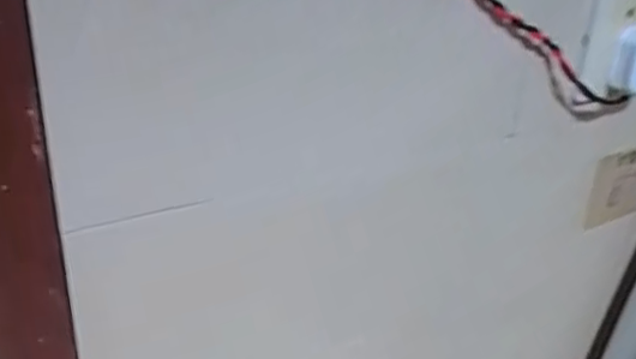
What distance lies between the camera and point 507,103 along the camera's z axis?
46.8 cm

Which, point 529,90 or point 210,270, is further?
point 529,90

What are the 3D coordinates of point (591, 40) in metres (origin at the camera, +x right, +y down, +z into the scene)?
(0.184, -0.094, 0.481)

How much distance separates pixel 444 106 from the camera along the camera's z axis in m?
0.45

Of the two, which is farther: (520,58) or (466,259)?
(466,259)

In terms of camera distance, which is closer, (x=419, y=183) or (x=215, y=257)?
(x=215, y=257)

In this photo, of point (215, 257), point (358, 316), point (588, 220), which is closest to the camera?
point (215, 257)

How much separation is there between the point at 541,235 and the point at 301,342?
20.9 centimetres

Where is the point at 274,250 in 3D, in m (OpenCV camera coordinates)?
(-0.027, 0.044, 0.434)

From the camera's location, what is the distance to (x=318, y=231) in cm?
44.9

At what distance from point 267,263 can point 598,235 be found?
0.31 meters

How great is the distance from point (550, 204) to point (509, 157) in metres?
0.07

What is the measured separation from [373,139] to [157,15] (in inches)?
6.34

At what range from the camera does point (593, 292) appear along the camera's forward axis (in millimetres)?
630

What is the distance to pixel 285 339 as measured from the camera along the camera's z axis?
1.590 feet

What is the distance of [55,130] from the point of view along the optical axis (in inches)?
15.22

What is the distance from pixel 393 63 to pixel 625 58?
0.18 metres

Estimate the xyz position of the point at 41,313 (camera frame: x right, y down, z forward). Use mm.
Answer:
(-141, 69, 358)

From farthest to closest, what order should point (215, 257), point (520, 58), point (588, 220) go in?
point (588, 220)
point (520, 58)
point (215, 257)

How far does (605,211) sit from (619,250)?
0.05 meters

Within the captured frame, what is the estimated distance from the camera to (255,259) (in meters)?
0.43

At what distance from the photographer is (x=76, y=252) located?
357 millimetres

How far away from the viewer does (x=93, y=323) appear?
15.96 inches
